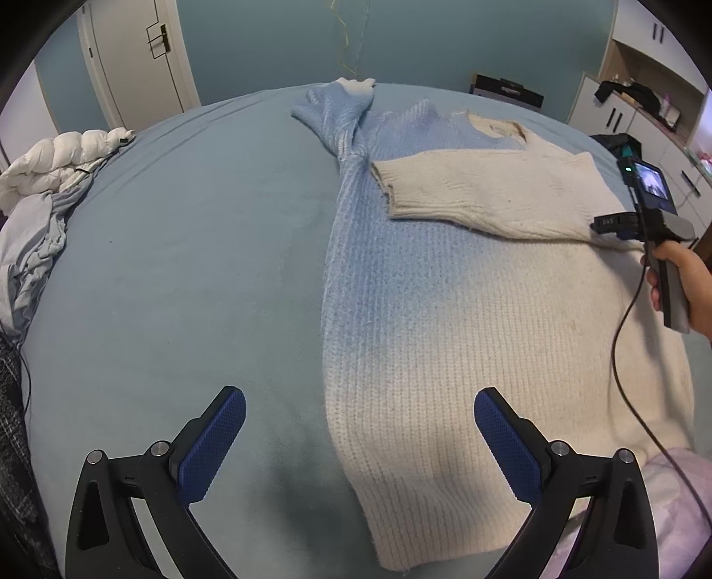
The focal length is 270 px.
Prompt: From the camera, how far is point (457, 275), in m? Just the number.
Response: 0.257

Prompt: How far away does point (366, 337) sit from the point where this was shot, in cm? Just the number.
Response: 21.6

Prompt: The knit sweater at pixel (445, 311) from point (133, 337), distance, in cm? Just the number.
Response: 33.8

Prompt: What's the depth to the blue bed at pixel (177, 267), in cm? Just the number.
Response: 27.7

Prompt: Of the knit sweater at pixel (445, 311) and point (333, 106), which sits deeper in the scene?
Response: point (333, 106)

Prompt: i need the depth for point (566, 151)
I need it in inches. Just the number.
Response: 16.5

